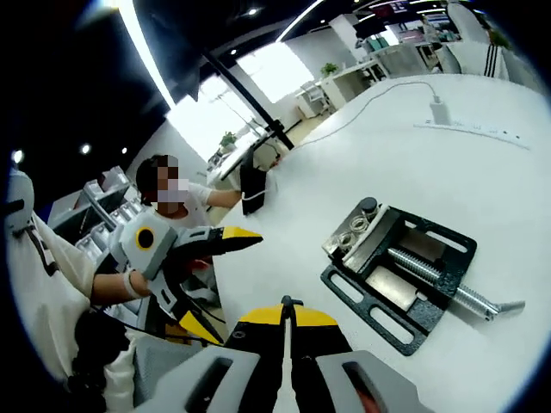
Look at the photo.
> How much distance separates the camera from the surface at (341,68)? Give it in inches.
123.9
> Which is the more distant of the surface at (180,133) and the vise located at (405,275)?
surface at (180,133)
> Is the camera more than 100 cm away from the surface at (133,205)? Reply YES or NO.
YES
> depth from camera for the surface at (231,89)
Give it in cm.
324.9
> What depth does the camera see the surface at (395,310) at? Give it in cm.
13.4
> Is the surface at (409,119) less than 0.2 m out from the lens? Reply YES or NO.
NO
